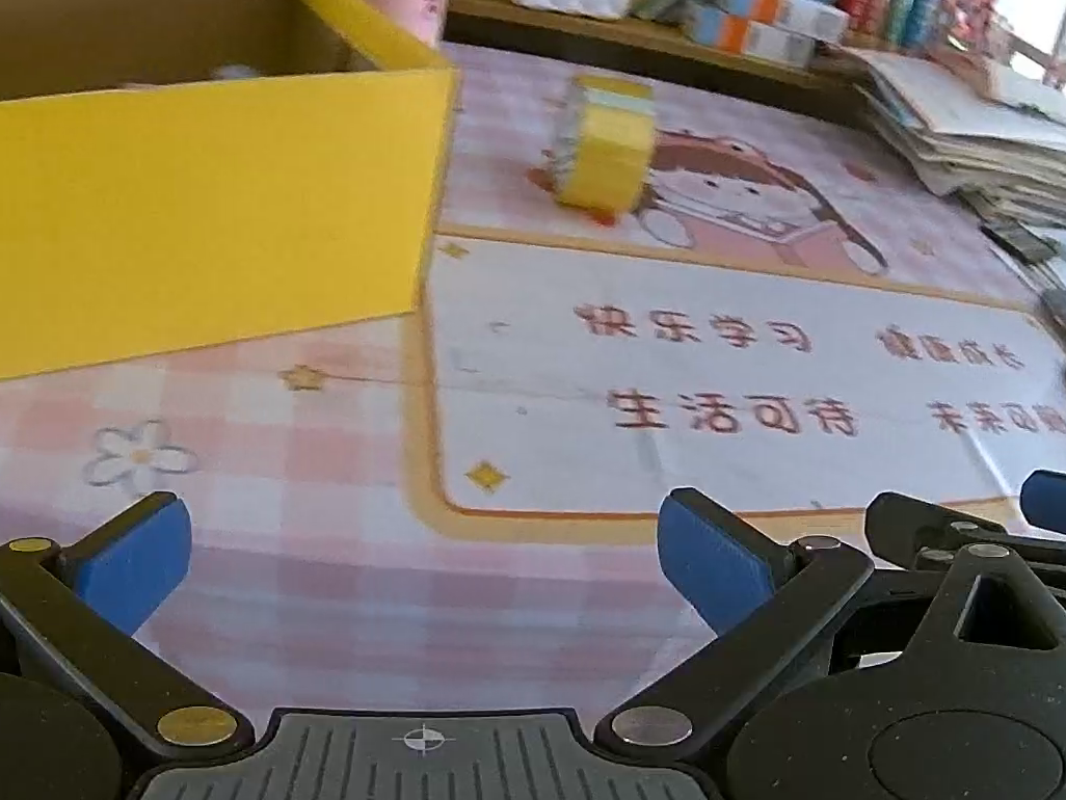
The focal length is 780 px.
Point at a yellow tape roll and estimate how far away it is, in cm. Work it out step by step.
Location: (607, 131)
Edges: (589, 209), (618, 80)
Size in pixels = √((618 − 589)² + (209 − 80)²) = 132 px
Actual size ≈ 7.8 cm
Distance from the camera = focal length × actual size / size in pixels = 780 × 7.8 / 132 = 46.1 cm
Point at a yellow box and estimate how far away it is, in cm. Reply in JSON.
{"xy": [47, 192], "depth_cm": 24.1}
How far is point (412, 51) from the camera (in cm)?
31.4
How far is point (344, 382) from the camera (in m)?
0.315
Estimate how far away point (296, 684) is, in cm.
28.3
